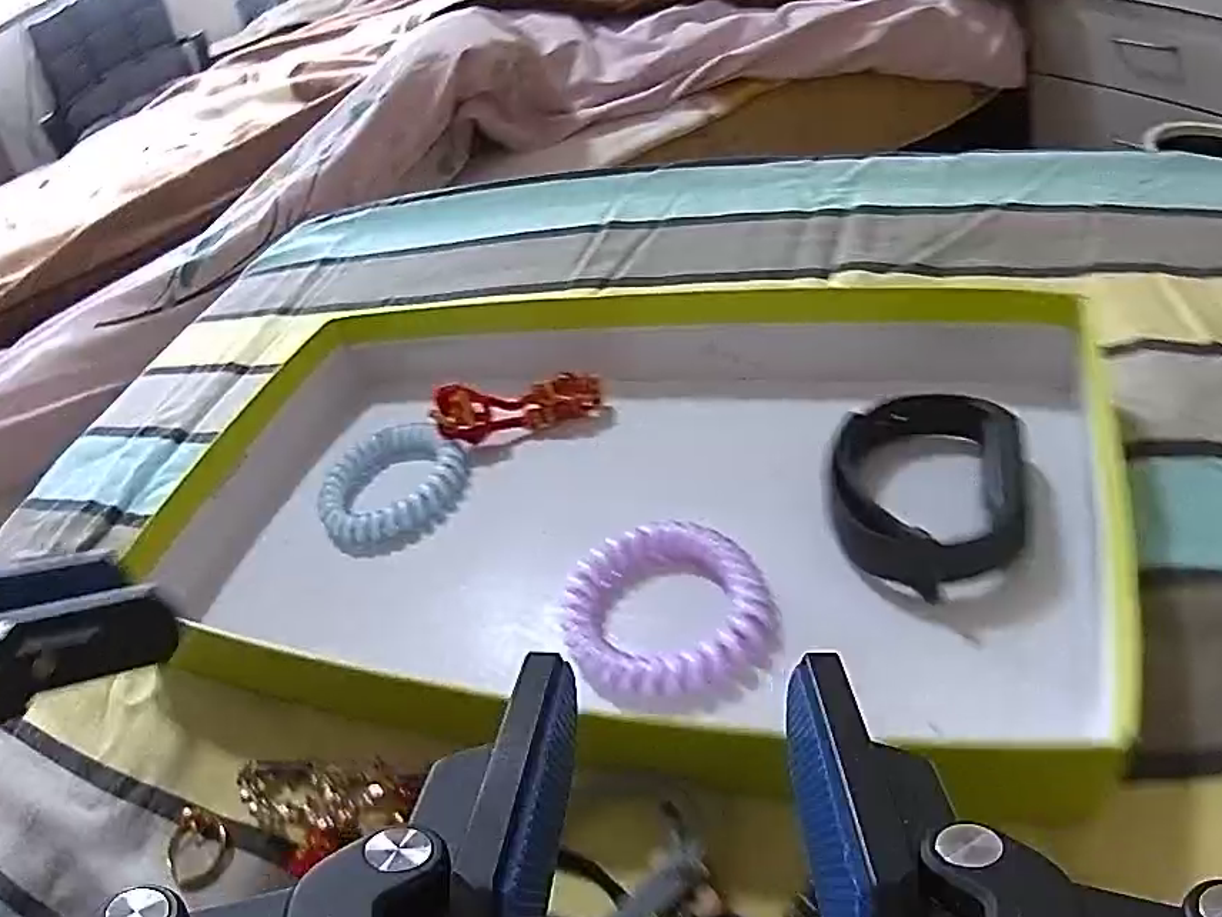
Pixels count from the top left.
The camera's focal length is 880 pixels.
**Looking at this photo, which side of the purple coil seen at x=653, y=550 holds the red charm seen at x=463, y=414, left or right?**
left

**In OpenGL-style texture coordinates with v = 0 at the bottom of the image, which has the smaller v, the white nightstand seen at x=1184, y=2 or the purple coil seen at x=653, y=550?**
the purple coil

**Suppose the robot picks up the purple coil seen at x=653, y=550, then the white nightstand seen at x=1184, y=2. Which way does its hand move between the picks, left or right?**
right

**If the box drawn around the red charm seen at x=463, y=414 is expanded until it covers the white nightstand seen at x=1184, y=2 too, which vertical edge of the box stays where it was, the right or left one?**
left

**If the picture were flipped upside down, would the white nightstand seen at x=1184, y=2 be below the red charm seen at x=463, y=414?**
yes

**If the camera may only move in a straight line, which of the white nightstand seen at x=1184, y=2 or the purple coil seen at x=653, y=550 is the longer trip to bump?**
the white nightstand

